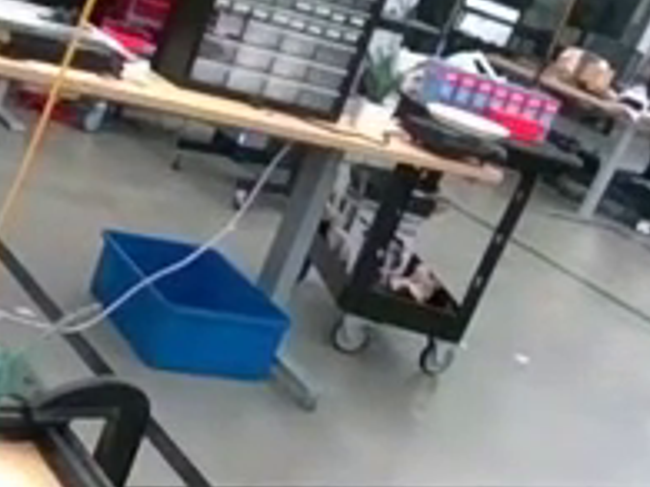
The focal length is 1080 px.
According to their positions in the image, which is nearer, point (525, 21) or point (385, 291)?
point (385, 291)

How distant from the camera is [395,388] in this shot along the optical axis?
331.0 cm

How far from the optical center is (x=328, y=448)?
275.5 centimetres

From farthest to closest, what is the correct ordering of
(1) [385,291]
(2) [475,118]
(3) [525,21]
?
(3) [525,21], (1) [385,291], (2) [475,118]

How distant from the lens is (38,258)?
10.252 feet

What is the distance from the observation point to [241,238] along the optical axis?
145.78 inches

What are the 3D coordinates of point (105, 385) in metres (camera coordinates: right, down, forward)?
(-0.147, 0.095, 0.710)

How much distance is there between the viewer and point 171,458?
7.877 feet

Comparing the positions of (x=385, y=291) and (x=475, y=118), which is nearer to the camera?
(x=475, y=118)

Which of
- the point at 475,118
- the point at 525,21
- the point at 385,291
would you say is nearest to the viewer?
the point at 475,118

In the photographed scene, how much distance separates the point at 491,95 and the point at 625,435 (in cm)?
118.9

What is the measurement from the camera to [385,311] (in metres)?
3.446

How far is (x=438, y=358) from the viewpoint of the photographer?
3601 mm

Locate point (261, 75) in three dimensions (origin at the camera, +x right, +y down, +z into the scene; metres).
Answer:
(-0.160, -0.391, 2.613)

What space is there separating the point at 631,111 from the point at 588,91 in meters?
0.224

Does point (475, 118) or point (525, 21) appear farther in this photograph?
point (525, 21)

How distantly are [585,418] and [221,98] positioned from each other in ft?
5.814

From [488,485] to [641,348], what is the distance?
6.059 feet

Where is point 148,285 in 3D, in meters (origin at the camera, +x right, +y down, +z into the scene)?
(-0.472, 0.109, 2.862)

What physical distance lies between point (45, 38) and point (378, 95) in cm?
117.2

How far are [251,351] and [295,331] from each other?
48.8cm

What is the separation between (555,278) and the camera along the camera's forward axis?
5098 millimetres

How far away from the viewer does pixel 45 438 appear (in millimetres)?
684
